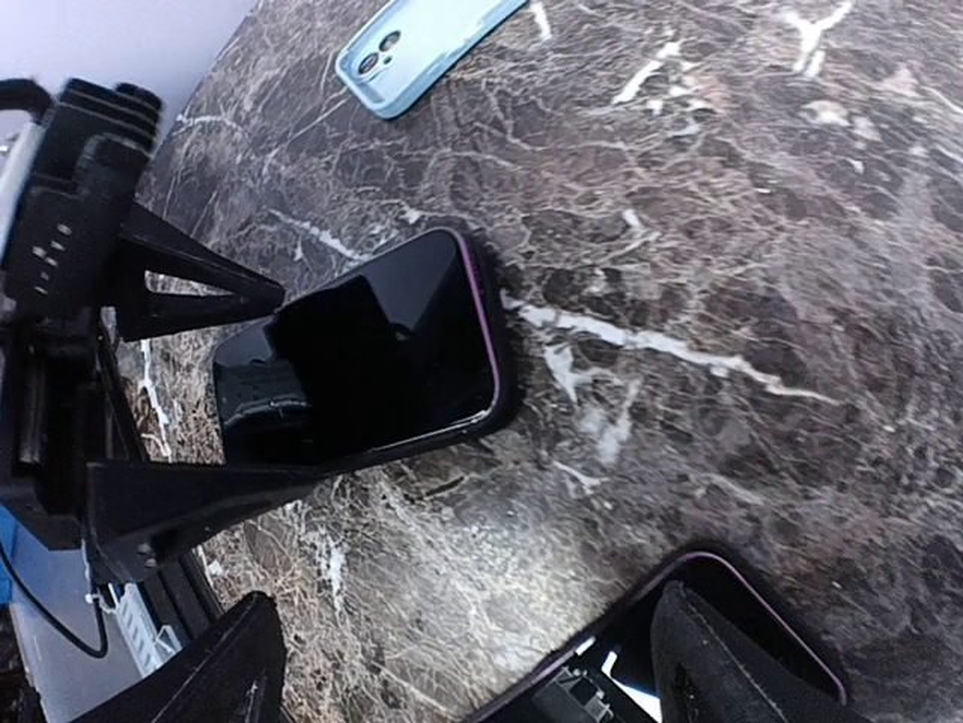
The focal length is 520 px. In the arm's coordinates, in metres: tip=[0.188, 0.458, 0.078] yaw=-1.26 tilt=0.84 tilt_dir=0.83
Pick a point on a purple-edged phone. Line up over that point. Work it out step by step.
Purple-edged phone: at (382, 368)
Spot straight below the gripper: (573, 576)
Error right in the picture: about -0.067 m
Error up in the picture: about 0.072 m
Picture right, in the arm's axes = (cos(yaw), sin(yaw)) = (cos(-1.26), sin(-1.26)) = (0.306, -0.952)
Picture up, in the arm's axes = (-sin(yaw), cos(yaw)) = (0.952, 0.306)
Move = error right * picture right + error up * picture up = -0.067 * (0.306, -0.952) + 0.072 * (0.952, 0.306) = (0.048, 0.086) m
Goal = tip + move = (0.188, 0.458) + (0.048, 0.086) = (0.236, 0.544) m
Length of the move = sqrt(0.048^2 + 0.086^2) = 0.098 m
Lined up before moving (within 0.02 m)? 0.098 >= 0.02, so no
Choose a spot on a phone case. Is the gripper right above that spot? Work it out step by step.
Phone case: at (416, 38)
Spot straight below the gripper: (573, 576)
Error right in the picture: about -0.061 m
Error up in the picture: about 0.249 m
Picture right, in the arm's axes = (cos(yaw), sin(yaw)) = (cos(-1.26), sin(-1.26)) = (0.306, -0.952)
Picture up, in the arm's axes = (-sin(yaw), cos(yaw)) = (0.952, 0.306)
Move = error right * picture right + error up * picture up = -0.061 * (0.306, -0.952) + 0.249 * (0.952, 0.306) = (0.218, 0.134) m
Goal = tip + move = (0.188, 0.458) + (0.218, 0.134) = (0.406, 0.592) m
Length of the move = sqrt(0.218^2 + 0.134^2) = 0.256 m
Lined up (within 0.02 m)? 0.256 >= 0.02, so no
